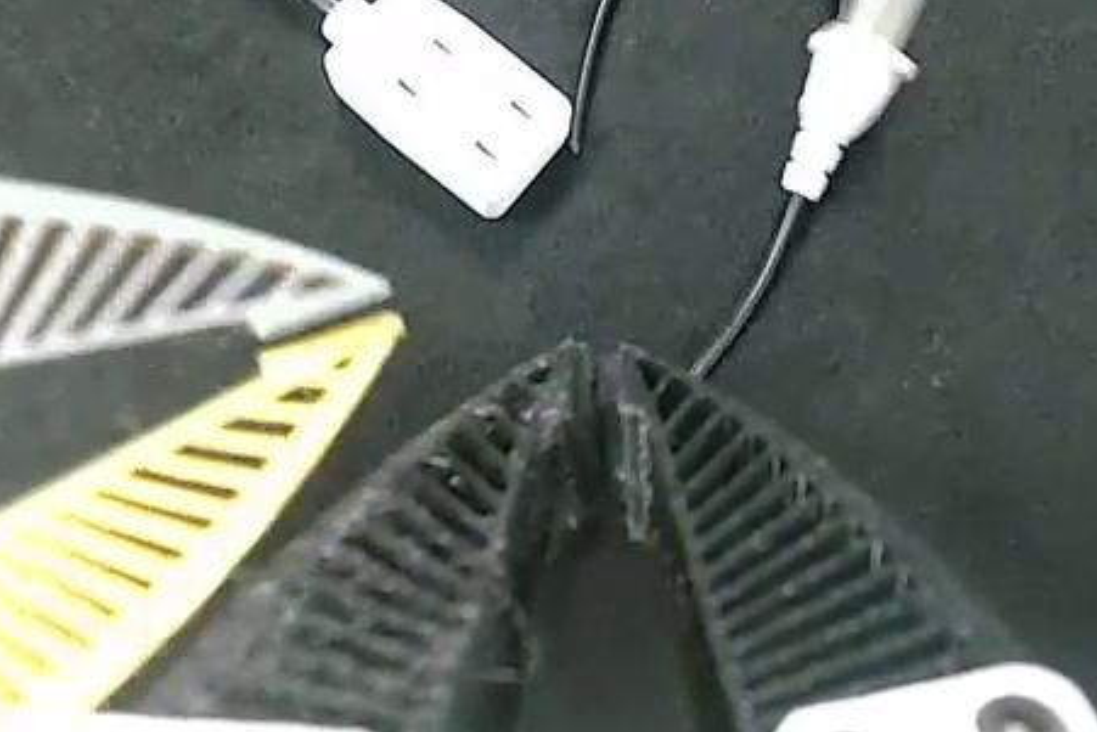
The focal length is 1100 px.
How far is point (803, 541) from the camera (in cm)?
9.9
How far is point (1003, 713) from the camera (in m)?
0.079
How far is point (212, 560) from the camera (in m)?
0.109
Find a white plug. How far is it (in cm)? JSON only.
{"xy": [414, 66], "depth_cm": 24.2}
